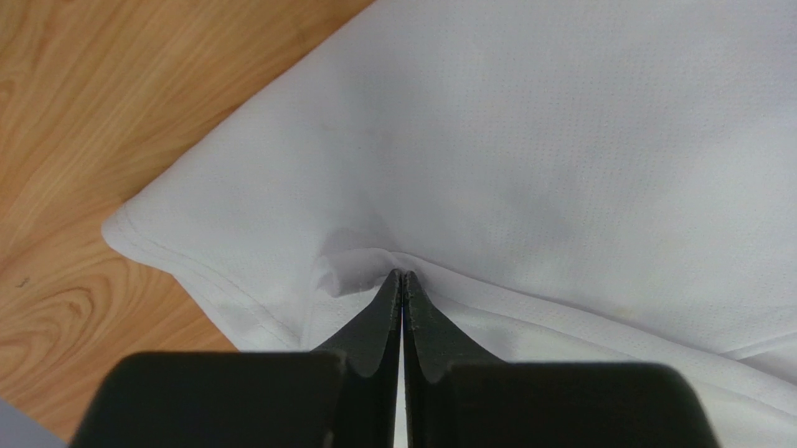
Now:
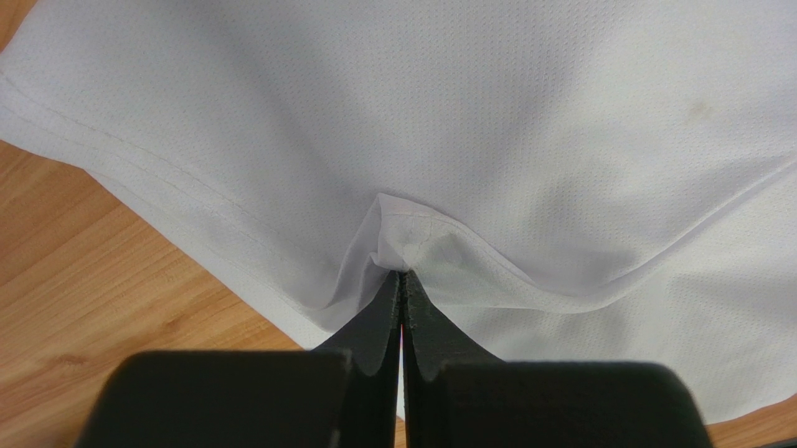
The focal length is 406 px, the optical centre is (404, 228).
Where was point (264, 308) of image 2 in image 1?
hidden
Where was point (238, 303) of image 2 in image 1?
hidden
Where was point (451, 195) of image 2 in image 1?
hidden
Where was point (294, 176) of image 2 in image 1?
hidden
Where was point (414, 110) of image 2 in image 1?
hidden
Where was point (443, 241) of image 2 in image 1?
hidden
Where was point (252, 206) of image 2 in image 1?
hidden
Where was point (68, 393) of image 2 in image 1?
out of view
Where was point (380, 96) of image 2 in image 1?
hidden
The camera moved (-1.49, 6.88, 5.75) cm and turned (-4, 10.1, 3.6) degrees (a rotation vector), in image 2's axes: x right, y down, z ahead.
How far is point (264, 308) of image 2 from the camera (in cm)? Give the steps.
In image 1: hidden, so can't triangulate
Estimated depth ~ 16.2 cm
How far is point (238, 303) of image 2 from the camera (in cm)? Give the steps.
In image 1: hidden, so can't triangulate
Estimated depth ~ 16.2 cm
